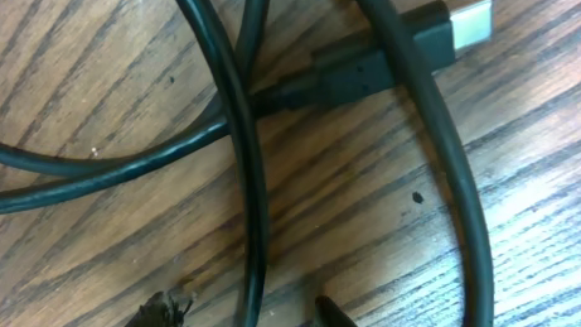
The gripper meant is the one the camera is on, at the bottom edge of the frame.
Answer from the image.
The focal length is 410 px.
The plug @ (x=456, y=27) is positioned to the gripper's right.
